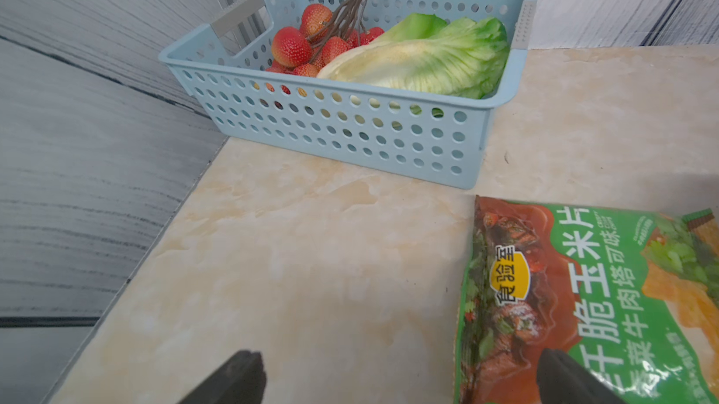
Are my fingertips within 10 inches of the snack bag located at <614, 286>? Yep.
